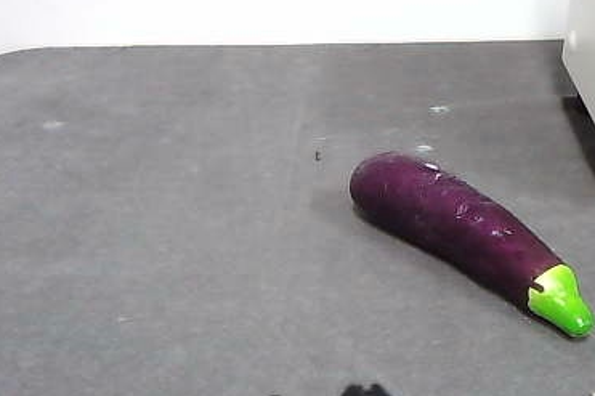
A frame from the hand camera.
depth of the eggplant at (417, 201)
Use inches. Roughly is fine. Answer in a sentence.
The depth is 15 inches.
